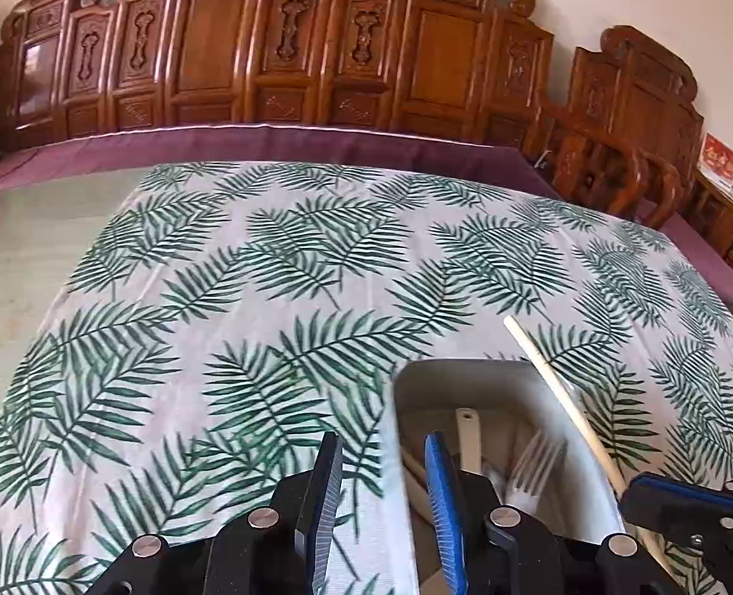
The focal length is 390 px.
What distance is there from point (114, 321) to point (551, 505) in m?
0.366

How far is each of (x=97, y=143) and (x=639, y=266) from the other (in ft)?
4.498

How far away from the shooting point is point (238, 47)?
0.969 m

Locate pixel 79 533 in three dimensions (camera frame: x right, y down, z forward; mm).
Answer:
(-176, 132, 154)

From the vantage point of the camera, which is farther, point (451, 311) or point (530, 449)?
point (451, 311)

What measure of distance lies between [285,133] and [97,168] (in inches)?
20.15

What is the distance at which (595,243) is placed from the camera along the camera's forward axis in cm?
52.2

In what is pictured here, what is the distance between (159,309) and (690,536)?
0.373 m

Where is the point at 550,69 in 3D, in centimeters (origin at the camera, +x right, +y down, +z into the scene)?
(60.9, -81.1, 107.7)

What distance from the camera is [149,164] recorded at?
796 millimetres

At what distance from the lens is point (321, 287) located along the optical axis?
347 millimetres

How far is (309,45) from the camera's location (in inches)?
38.93

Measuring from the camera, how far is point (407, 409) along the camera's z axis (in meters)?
0.242

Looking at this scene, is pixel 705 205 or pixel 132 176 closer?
pixel 132 176

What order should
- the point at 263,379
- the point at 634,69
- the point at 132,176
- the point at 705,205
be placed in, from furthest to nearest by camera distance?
the point at 705,205, the point at 634,69, the point at 132,176, the point at 263,379

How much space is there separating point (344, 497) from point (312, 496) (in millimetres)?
138

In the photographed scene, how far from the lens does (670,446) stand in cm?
25.6

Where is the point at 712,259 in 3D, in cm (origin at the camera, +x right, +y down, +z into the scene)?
(114.4, -17.5, 92.2)

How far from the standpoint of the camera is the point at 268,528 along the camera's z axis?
0.237ft

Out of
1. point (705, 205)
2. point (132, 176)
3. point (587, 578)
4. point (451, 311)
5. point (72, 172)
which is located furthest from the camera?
point (705, 205)

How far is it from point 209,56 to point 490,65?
861 mm

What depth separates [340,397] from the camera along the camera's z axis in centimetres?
26.1
